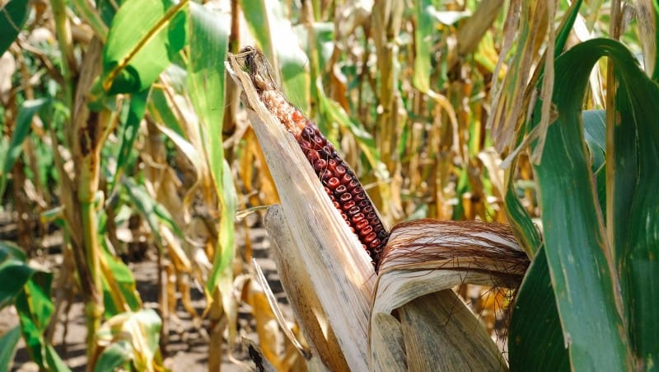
Input: How far does the camera sit from the corn cob?
Output: Around 663 mm.
